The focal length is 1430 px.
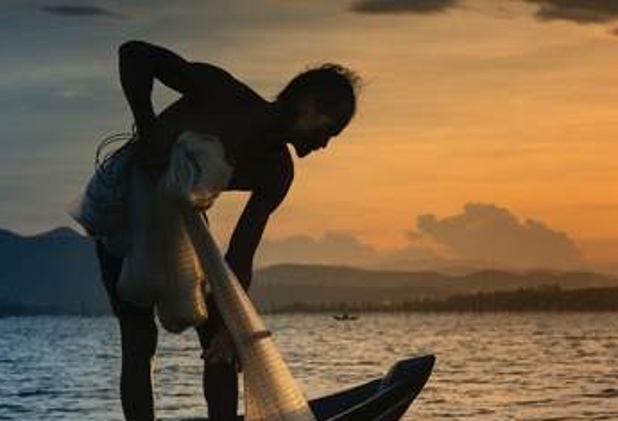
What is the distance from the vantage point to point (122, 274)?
9.23 meters

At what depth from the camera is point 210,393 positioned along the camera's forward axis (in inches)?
367

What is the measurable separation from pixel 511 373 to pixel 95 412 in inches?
930

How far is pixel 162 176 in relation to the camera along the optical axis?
9.02 meters

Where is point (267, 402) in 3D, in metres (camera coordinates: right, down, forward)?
(-0.26, 1.19, 8.85)

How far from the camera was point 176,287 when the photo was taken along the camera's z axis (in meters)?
9.13

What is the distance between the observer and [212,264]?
8885mm

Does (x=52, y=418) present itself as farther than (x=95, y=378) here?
No

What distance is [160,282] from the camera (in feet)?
29.9

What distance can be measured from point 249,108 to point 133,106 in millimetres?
735

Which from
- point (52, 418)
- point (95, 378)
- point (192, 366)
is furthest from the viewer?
point (192, 366)

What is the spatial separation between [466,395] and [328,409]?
30506mm

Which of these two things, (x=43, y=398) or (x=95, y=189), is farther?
(x=43, y=398)

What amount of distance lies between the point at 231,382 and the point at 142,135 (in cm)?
172

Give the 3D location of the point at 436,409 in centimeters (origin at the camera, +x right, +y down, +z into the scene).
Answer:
(308, 483, 3448)

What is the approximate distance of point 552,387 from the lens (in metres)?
45.4

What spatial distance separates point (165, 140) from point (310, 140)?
2.96 feet

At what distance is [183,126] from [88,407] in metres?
32.0

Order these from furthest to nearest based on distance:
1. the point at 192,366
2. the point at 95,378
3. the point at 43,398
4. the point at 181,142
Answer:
the point at 192,366 → the point at 95,378 → the point at 43,398 → the point at 181,142

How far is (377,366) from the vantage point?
233ft

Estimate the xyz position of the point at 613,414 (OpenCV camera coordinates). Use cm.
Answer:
(703, 471, 3255)

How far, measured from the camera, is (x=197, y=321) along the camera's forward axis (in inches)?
363
